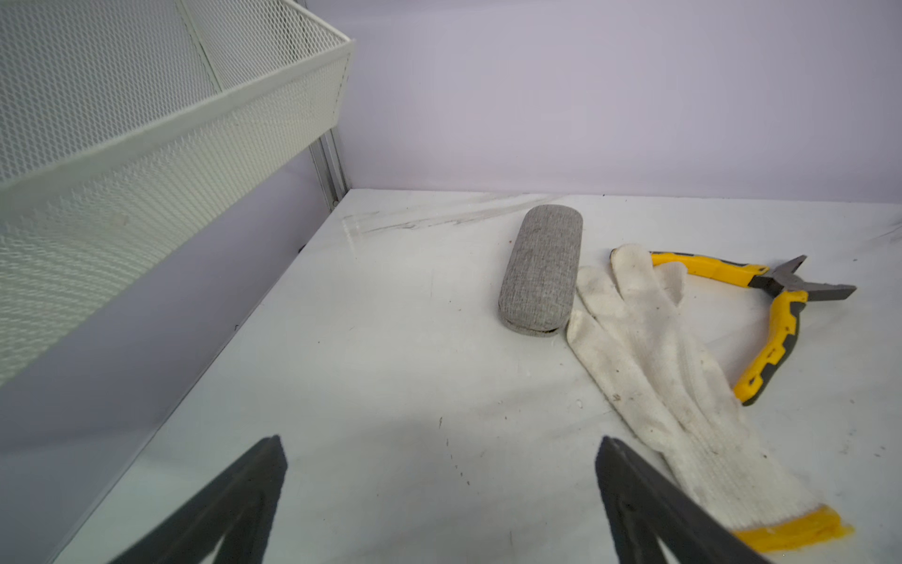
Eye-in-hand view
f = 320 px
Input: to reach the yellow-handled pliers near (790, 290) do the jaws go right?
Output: yes
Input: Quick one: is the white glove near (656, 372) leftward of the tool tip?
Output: no
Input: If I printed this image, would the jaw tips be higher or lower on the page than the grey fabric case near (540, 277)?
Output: lower
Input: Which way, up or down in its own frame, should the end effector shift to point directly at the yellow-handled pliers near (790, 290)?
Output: down
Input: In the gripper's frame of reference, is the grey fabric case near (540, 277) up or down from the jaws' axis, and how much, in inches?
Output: down: 1.1 inches
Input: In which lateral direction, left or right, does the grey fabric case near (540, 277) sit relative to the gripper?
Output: right
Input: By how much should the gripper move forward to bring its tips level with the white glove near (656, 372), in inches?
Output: 4.0 inches
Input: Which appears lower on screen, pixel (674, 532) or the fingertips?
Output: pixel (674, 532)
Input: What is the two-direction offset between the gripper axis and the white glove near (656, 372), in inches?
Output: right: 5.8 inches, down: 2.5 inches
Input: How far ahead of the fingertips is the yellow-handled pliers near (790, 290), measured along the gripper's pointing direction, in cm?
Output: 15.5 centimeters
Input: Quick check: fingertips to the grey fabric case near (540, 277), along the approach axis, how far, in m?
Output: 0.172 meters
